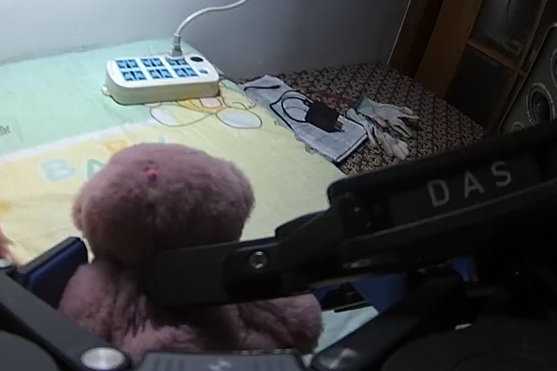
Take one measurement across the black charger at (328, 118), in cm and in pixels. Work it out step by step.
True size ≈ 8.1 cm
Opposite edges: (308, 109), (341, 125)
Size in pixels = √((341 - 308)² + (125 - 109)²) = 37 px
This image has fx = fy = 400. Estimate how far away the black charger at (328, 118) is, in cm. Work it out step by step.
Depth = focal length × true size / size in pixels = 400 × 8.1 / 37 = 87.6 cm
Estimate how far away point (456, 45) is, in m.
1.294
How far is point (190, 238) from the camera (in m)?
0.125
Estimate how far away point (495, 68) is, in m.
1.212
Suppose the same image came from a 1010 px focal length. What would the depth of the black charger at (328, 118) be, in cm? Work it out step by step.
Depth = focal length × true size / size in pixels = 1010 × 8.1 / 37 = 221.1 cm
